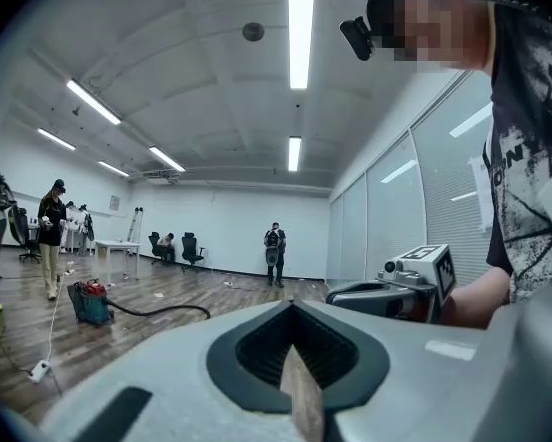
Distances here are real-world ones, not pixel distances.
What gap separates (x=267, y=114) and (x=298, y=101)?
731mm

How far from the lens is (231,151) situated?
4.279m

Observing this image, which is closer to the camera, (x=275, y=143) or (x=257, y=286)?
(x=257, y=286)

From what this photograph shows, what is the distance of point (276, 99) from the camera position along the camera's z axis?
2480 mm

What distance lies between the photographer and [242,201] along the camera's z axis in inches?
186.72

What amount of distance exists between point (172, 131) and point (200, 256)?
352.4 centimetres

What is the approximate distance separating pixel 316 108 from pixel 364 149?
121.8cm

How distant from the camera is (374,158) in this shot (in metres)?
1.903

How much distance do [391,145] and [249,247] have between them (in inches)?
161.61

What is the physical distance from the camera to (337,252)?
10.930 feet

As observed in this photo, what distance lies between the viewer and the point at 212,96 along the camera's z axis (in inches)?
94.89

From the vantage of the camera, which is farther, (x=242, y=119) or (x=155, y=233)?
(x=155, y=233)

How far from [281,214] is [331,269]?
2.137m

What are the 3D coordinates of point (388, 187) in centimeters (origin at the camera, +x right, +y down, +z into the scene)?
(138.1, -43.5, 158.8)

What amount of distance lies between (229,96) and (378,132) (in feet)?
8.823

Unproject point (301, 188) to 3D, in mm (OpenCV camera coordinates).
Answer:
(719, -934, 4248)

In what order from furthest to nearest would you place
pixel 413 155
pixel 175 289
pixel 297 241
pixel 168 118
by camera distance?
pixel 297 241 > pixel 168 118 > pixel 175 289 > pixel 413 155

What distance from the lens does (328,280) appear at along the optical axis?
378.7cm

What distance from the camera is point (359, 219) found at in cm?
237.3

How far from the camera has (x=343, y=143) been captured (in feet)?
10.683

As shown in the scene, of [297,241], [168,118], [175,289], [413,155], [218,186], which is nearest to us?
[413,155]

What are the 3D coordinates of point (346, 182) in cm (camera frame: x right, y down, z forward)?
(151.6, -85.3, 305.9)

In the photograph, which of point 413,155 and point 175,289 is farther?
point 175,289
